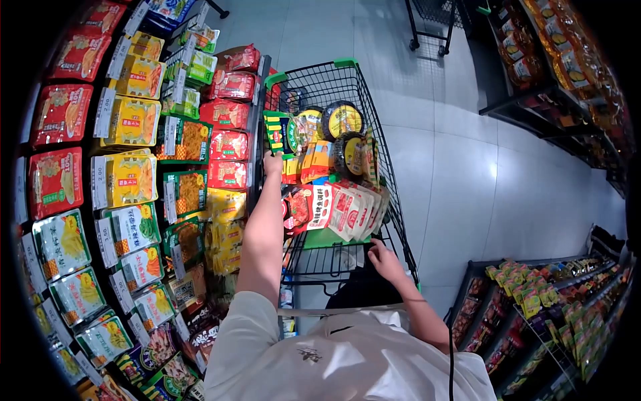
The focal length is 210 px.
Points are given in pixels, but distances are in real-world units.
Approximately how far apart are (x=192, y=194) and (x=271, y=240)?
15.36 inches

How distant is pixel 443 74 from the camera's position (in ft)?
4.26

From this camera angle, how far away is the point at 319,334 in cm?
54.1

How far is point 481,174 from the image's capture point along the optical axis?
4.722 feet

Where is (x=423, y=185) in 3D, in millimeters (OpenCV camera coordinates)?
(724, -149, 1454)

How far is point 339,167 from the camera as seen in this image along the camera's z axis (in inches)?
33.43

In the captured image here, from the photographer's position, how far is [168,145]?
1.274 feet

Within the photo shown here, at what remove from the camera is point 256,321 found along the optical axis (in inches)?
10.01

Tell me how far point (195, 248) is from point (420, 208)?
4.925ft

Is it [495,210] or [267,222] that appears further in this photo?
[495,210]

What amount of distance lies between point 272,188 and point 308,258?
1035 mm

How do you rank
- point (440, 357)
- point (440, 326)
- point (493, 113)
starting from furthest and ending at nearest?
point (493, 113) > point (440, 326) > point (440, 357)

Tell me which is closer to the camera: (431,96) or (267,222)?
(267,222)

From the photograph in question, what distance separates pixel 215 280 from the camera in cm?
89.3

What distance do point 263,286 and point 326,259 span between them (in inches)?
46.90

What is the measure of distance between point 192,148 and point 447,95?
5.872ft

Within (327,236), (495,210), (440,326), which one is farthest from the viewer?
(495,210)

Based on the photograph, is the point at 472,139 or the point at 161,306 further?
the point at 472,139

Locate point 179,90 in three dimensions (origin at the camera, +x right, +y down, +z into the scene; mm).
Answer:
(-399, -306, 373)

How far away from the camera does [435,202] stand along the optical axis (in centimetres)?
147.5

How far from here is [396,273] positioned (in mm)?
522

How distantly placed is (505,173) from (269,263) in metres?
2.13

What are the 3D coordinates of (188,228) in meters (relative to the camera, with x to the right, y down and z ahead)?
(-0.504, 0.084, 0.609)
